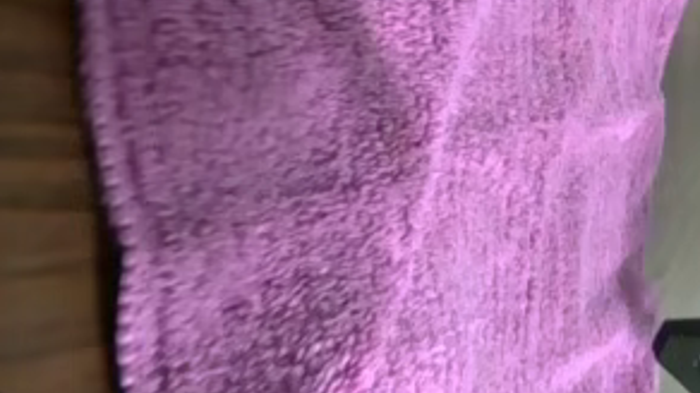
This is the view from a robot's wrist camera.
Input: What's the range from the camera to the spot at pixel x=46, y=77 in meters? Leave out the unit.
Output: 0.097
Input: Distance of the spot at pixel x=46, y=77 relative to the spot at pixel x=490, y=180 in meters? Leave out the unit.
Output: 0.126
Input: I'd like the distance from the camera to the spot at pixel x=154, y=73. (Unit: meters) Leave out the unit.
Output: 0.111
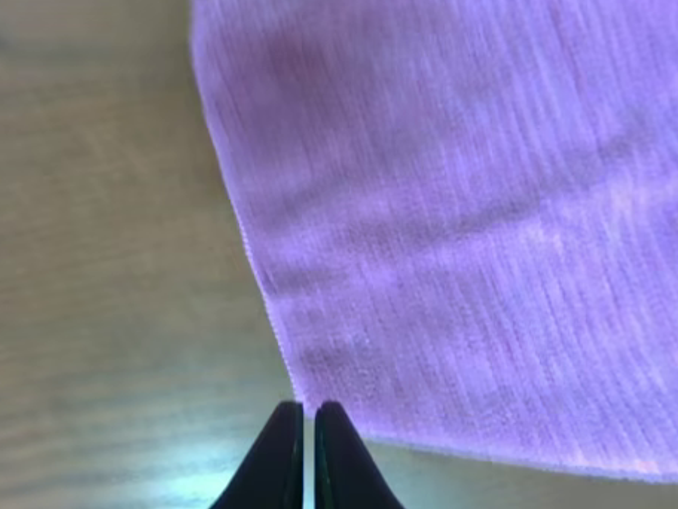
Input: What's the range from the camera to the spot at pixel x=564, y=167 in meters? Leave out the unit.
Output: 0.228
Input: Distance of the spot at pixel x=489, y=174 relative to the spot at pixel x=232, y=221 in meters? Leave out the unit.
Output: 0.119
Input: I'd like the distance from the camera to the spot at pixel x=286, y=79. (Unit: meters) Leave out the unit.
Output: 0.218
